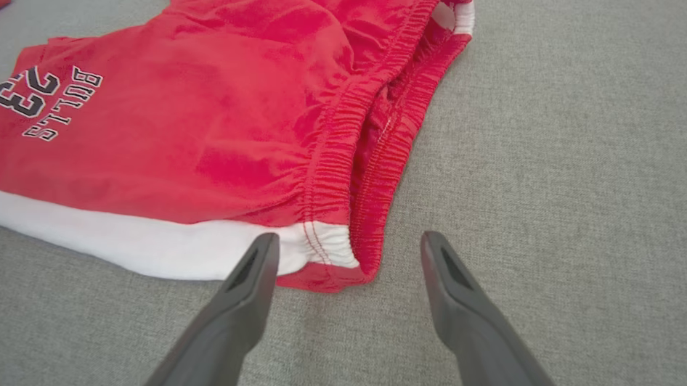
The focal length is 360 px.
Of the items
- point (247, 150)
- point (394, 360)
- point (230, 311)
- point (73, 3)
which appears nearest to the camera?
point (230, 311)

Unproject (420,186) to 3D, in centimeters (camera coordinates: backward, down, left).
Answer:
(-17.4, -0.3, -3.7)

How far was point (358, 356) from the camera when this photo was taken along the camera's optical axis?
0.458 feet

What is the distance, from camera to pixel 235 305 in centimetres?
7.8

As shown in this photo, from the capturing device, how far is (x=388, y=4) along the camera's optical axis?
229 millimetres

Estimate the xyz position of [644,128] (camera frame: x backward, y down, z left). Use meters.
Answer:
(-0.178, -0.035, -0.159)

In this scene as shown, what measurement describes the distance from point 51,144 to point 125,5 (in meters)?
0.178

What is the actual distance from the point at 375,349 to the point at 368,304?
0.059 ft

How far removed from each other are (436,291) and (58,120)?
0.847 ft

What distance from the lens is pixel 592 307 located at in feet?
0.447

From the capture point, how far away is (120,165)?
0.657 feet

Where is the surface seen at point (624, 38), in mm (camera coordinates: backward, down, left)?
(-226, -103, -187)

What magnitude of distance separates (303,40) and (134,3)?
0.206 metres

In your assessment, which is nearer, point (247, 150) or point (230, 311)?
point (230, 311)

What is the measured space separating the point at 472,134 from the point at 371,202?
71 mm

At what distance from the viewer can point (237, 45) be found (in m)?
0.233

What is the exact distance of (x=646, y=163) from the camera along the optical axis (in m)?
0.166

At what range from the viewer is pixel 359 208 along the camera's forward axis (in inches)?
6.21

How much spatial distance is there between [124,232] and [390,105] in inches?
5.57

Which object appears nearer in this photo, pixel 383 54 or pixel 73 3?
pixel 383 54

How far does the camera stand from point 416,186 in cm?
17.4

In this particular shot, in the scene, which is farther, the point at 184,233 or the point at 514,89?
the point at 514,89

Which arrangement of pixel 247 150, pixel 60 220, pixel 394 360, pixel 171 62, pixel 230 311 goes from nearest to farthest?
1. pixel 230 311
2. pixel 394 360
3. pixel 247 150
4. pixel 60 220
5. pixel 171 62
